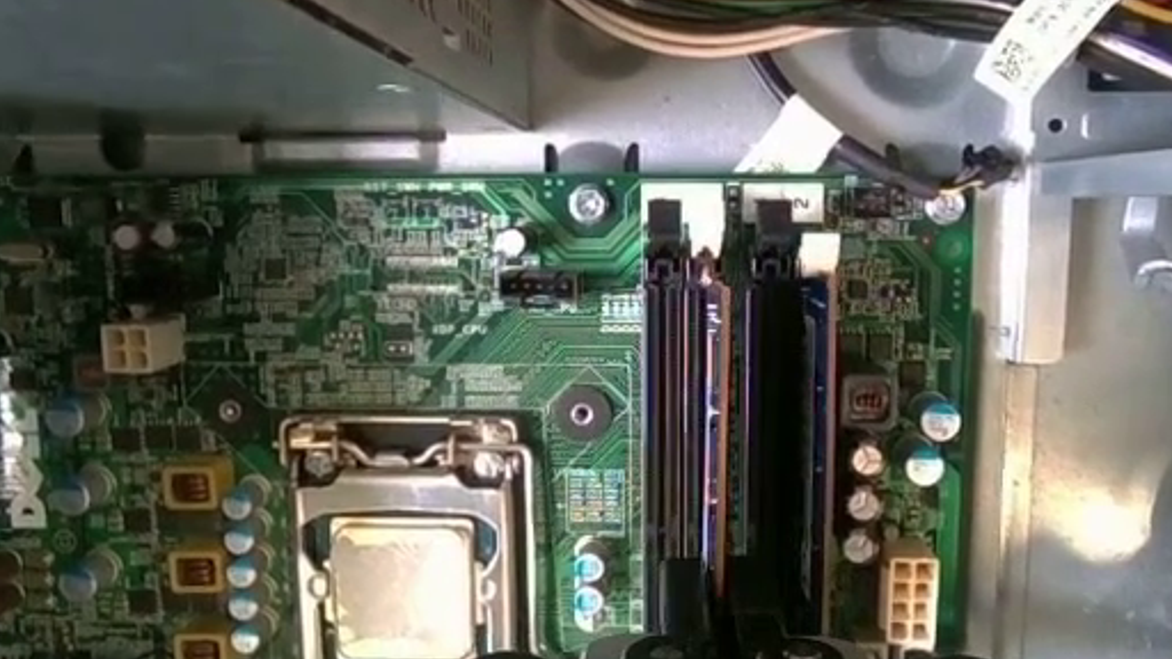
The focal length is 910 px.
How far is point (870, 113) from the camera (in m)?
0.19
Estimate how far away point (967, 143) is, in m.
0.19
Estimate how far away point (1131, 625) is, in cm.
21.2
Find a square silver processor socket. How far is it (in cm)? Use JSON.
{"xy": [401, 573], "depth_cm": 19.0}
